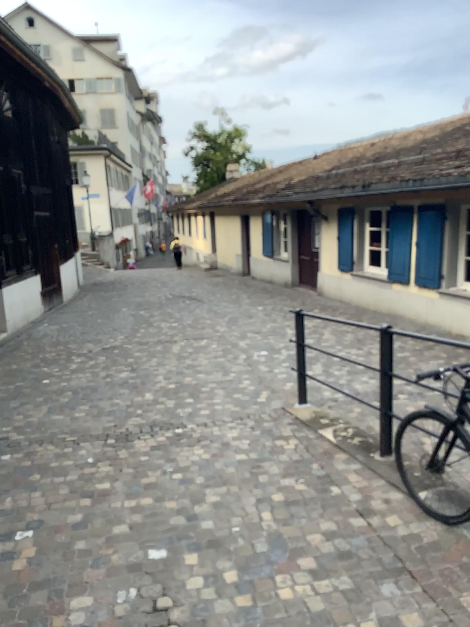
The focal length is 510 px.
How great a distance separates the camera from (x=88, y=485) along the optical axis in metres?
3.54

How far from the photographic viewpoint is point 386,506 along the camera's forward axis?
3.10m

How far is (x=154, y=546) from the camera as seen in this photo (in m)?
2.79

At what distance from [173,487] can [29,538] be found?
3.10 ft

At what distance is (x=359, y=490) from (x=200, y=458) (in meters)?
1.23

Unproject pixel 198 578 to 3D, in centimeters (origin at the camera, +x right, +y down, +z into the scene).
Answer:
(-17, 132, 251)

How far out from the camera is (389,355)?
3559mm

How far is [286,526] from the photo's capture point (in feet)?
9.66

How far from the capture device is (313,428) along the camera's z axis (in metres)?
4.47

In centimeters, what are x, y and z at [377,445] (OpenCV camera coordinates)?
(109, 106, 391)

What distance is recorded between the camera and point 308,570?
2.53 metres

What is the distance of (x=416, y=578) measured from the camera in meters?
2.43

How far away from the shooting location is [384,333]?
352cm

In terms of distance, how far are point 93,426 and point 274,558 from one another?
255 centimetres

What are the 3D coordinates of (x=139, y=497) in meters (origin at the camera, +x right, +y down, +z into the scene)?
(-0.61, 1.24, 3.34)
